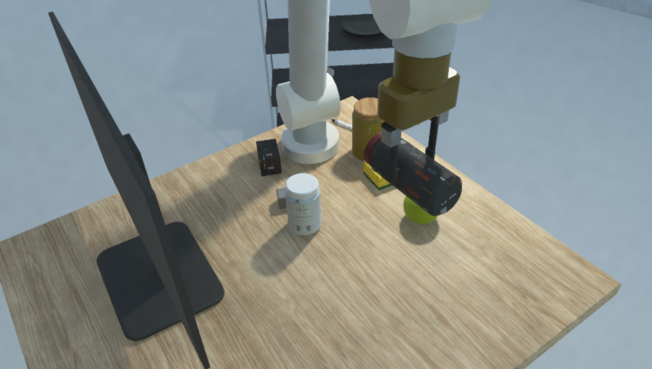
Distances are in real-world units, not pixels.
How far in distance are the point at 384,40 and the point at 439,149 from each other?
2.659 feet

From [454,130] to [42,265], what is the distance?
2259 millimetres

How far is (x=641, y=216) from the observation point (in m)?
2.34

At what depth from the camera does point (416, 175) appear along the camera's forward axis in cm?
73.6

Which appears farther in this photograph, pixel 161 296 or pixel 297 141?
pixel 297 141

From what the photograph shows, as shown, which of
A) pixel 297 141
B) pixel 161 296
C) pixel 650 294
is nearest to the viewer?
pixel 161 296

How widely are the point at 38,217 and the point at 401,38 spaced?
2.31 meters

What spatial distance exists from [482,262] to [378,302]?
204 mm

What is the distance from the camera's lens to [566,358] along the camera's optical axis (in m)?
1.85

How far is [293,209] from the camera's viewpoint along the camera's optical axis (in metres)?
0.97

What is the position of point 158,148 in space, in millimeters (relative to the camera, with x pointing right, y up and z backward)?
(-863, 184, -2809)

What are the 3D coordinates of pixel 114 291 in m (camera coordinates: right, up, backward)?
(-0.355, -0.181, -0.916)

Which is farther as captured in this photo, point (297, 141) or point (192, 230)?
point (297, 141)

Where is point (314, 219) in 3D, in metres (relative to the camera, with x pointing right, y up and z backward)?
(-0.020, -0.064, -0.991)

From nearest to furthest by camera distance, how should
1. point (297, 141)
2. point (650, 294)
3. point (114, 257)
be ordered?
1. point (114, 257)
2. point (297, 141)
3. point (650, 294)

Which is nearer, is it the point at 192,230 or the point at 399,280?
the point at 399,280

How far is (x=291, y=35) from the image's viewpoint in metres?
0.99

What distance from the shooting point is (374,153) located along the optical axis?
791mm

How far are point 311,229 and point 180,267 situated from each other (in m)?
0.24

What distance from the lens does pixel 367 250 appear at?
3.225 ft

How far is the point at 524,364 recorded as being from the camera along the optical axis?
815mm

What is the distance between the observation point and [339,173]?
3.766ft

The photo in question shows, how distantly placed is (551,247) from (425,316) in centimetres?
28.2
